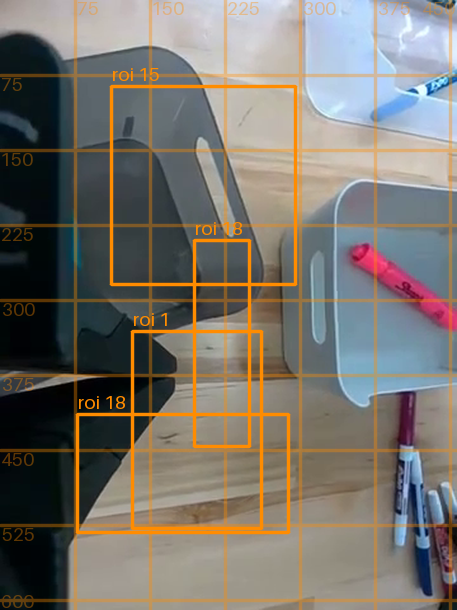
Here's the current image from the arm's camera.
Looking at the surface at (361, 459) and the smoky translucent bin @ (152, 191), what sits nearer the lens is the smoky translucent bin @ (152, 191).
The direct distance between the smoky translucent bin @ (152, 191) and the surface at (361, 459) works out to 27.4 cm.
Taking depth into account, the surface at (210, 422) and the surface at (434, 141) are 32.2 cm apart.
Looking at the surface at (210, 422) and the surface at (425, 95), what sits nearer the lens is the surface at (210, 422).
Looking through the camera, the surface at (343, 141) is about 35.3 cm away.
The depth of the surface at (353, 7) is 28.0 cm.
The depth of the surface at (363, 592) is 33.7 cm.
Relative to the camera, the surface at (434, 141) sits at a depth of 38.9 cm.
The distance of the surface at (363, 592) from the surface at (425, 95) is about 43.8 cm.
